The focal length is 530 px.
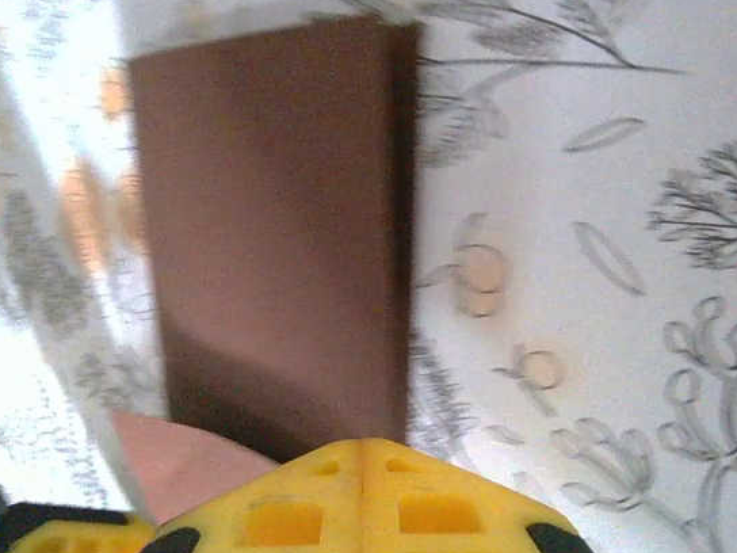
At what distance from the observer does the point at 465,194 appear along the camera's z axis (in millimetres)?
96

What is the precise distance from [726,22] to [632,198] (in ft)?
0.082

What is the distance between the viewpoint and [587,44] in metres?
0.079

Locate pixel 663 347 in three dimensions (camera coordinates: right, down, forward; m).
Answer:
(0.044, 0.011, 0.081)

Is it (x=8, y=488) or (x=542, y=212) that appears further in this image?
(x=8, y=488)

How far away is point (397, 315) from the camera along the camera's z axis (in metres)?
0.110

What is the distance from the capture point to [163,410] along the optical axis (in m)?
0.180

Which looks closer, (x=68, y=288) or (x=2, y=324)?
(x=68, y=288)

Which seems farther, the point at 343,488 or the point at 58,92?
the point at 58,92

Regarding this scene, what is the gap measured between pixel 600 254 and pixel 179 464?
5.04 inches

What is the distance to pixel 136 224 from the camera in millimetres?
169

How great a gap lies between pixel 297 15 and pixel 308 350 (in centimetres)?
7.3

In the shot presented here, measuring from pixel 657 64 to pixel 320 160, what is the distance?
58 millimetres

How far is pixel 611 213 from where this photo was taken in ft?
0.267

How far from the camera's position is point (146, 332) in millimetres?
179

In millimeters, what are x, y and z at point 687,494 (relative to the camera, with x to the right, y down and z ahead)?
(49, 33, 83)

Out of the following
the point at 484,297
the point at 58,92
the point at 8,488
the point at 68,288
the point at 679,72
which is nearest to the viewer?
the point at 679,72

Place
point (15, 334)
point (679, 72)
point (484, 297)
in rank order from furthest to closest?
point (15, 334) → point (484, 297) → point (679, 72)

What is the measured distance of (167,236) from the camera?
0.148 m

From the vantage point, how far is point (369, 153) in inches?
3.92

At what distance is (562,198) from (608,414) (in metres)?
0.036

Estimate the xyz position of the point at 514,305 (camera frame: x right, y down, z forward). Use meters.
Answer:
(0.026, 0.005, 0.094)

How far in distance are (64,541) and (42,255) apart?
0.117m
